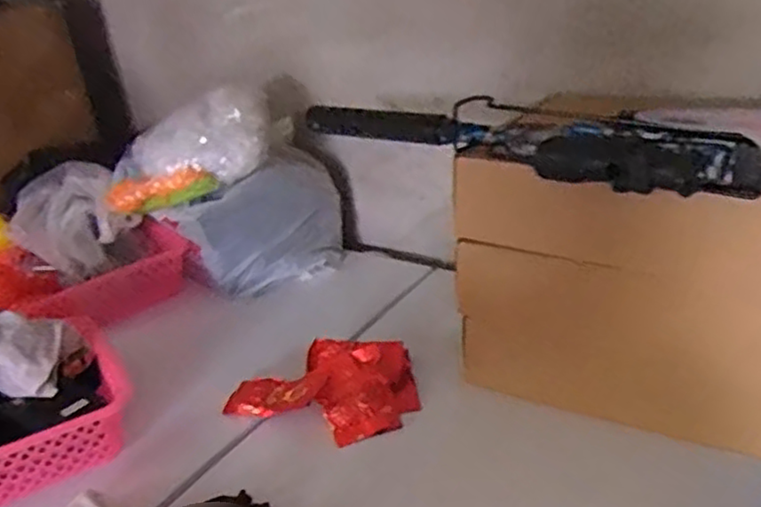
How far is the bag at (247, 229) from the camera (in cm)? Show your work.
Edges: (195, 262), (336, 186)
Physical size ≈ 22.5 cm
Apparent size = √((336 − 195)² + (262 − 186)²) = 160 px
Focal length ≈ 690 px
Depth = focal length × physical size / apparent size = 690 × 22.5 / 160 = 97.0 cm
